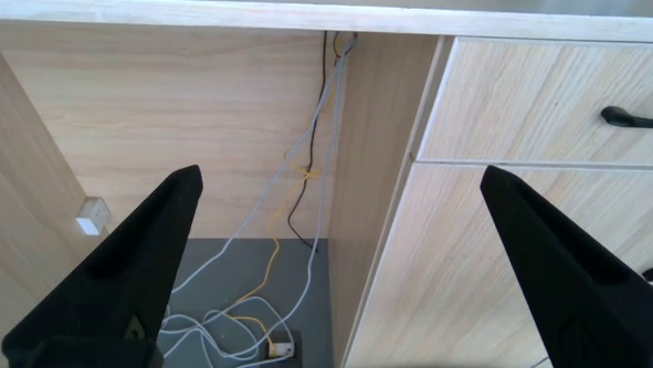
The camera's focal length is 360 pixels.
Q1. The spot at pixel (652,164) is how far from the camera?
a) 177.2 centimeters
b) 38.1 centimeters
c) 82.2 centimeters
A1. b

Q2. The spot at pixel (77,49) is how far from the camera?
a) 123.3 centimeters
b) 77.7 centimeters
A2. b

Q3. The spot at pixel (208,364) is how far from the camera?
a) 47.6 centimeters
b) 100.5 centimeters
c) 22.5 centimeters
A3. b

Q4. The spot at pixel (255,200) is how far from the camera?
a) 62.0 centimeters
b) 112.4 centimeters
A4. b

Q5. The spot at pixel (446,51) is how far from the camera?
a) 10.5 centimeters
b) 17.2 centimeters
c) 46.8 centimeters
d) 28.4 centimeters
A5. d

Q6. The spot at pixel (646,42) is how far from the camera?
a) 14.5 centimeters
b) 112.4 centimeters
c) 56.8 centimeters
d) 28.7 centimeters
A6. d

